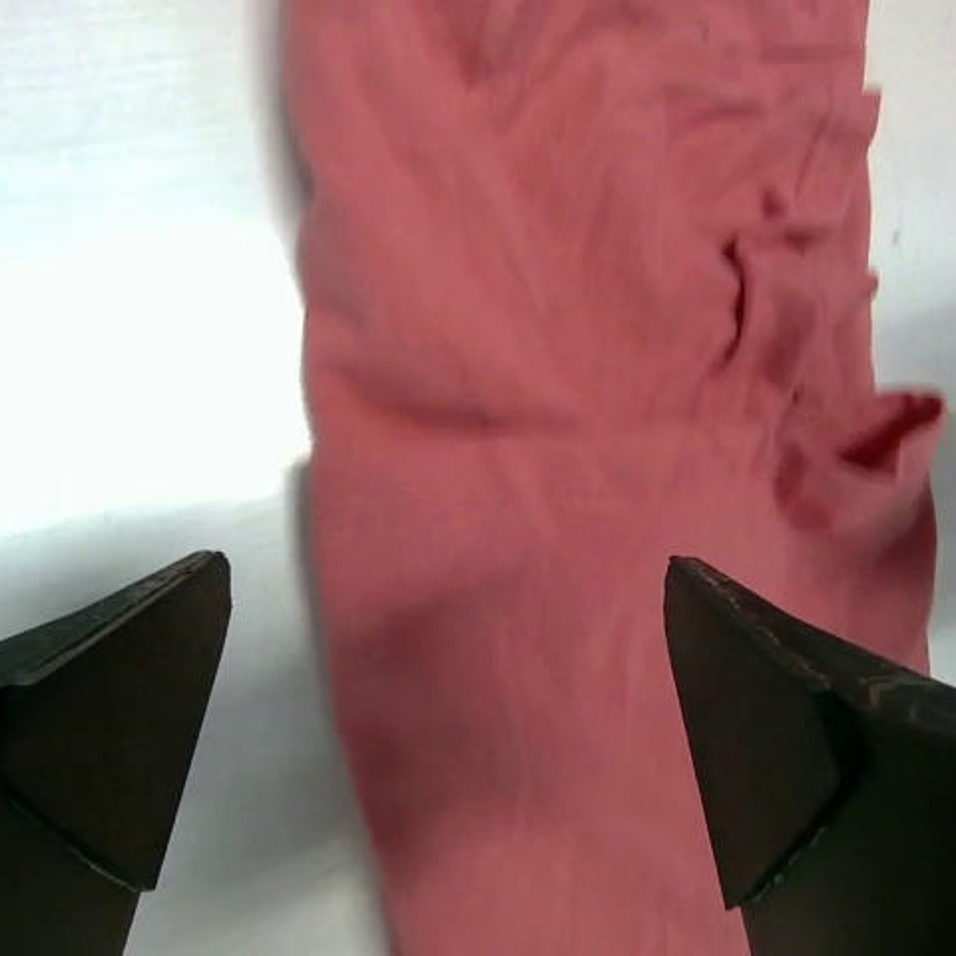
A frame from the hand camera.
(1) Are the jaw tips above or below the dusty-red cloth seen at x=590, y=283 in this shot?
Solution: below
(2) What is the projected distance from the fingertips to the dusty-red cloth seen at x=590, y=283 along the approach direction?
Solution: around 14.3 centimetres
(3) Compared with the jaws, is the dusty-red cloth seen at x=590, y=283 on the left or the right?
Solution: right
